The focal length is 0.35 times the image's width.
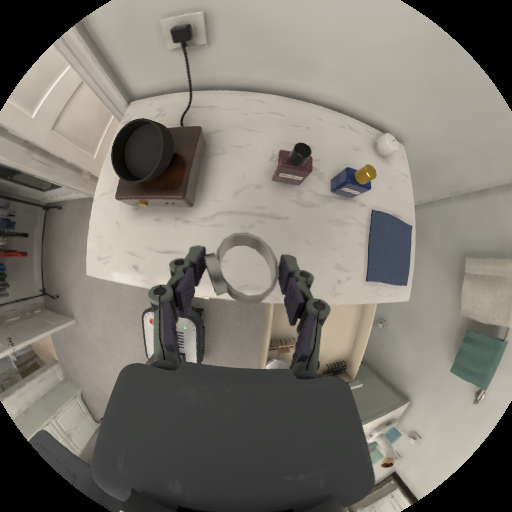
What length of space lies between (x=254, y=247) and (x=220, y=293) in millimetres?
60

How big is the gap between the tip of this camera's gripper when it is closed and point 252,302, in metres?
0.028

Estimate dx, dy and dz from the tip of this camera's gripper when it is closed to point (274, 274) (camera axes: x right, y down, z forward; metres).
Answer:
(0.027, 0.003, 0.007)

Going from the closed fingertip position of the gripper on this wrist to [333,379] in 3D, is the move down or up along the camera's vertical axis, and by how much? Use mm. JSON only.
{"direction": "down", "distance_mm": 28}

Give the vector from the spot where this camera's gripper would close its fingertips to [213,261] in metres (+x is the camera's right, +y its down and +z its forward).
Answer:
(-0.019, -0.008, -0.014)

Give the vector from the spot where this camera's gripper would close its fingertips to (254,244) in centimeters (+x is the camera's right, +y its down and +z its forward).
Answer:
(1.0, -2.3, 2.6)

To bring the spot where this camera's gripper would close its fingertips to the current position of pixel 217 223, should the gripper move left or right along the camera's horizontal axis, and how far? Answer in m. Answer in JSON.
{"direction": "left", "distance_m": 0.055}

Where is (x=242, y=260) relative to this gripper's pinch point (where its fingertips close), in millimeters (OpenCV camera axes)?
(-12, -4, 165)

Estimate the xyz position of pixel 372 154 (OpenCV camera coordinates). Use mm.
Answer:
(292, -254, 325)

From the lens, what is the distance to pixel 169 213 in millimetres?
290

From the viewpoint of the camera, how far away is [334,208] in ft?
1.040

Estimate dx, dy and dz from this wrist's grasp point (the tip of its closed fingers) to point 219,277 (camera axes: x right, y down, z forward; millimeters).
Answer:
(-14, 3, -17)

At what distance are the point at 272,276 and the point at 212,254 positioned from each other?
0.056m

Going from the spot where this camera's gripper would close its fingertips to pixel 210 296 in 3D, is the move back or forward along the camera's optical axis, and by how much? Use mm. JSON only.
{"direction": "forward", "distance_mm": 161}

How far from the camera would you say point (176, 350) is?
0.069m

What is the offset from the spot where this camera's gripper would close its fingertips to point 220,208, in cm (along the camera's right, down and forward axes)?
(-5.1, -9.5, 15.9)

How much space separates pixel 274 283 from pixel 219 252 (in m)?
0.052

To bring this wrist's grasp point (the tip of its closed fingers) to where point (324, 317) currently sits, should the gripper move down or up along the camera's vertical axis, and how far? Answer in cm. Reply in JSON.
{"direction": "down", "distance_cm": 2.2}

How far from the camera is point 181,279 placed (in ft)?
0.339

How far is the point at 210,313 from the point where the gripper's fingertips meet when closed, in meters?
1.211
